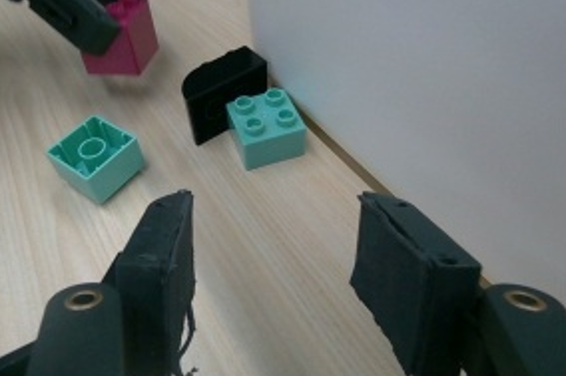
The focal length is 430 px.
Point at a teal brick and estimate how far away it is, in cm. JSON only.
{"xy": [96, 160], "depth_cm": 20.2}
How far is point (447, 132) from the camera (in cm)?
14.0
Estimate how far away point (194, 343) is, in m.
0.166
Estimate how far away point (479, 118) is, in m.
0.126
